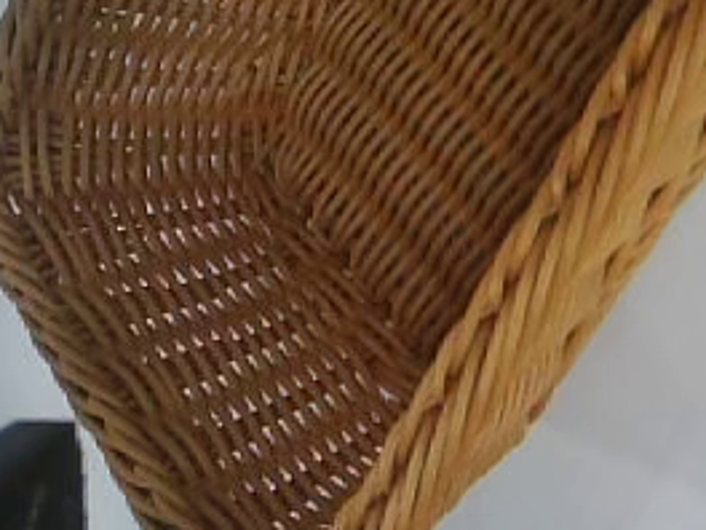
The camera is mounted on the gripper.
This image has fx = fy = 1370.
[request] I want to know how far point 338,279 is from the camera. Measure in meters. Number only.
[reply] 0.385
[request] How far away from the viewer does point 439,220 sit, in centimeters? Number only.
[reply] 36.5
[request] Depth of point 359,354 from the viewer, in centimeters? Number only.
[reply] 37.6
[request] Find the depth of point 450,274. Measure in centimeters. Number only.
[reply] 36.2
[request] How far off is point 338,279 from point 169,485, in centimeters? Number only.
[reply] 7.7
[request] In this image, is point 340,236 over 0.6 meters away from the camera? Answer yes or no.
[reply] No.
